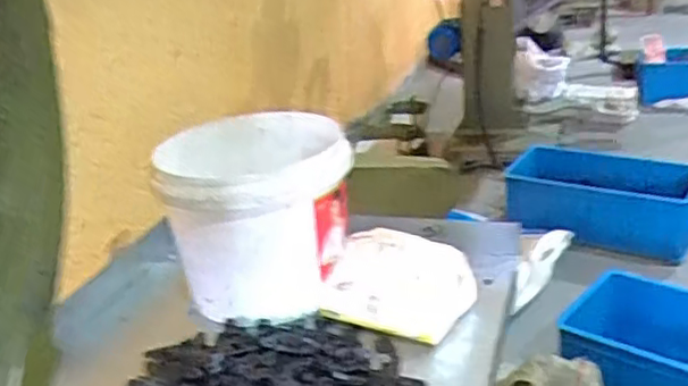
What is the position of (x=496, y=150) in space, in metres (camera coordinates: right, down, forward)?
(0.599, -0.167, 2.872)

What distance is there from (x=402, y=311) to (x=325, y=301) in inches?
3.19

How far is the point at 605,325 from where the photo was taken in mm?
1686

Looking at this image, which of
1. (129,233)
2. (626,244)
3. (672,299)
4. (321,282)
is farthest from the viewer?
(626,244)

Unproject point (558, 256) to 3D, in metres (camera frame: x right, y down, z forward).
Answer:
(0.635, 0.187, 2.173)

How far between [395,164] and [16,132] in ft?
5.099

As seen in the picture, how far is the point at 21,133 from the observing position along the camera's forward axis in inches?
10.72

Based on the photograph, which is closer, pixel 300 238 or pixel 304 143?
pixel 300 238

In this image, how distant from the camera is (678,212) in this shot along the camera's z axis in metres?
2.310

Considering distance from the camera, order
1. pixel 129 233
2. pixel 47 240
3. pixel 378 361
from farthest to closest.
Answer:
pixel 129 233, pixel 378 361, pixel 47 240

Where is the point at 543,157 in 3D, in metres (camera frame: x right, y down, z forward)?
(0.705, -0.127, 2.593)

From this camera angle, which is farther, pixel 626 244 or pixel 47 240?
pixel 626 244

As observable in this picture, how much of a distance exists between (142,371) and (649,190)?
2073 mm

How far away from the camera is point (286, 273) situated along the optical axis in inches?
26.11

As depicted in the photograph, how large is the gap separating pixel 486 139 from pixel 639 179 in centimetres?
59.7

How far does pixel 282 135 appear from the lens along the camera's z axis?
78.5 centimetres

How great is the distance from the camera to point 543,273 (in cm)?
206.8

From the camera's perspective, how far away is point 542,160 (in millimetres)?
2564

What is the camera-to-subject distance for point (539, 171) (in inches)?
97.83

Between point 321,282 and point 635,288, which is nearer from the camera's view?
point 321,282

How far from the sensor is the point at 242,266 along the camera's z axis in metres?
0.659

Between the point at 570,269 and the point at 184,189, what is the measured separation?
69.03 inches

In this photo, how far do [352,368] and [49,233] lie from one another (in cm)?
37.3
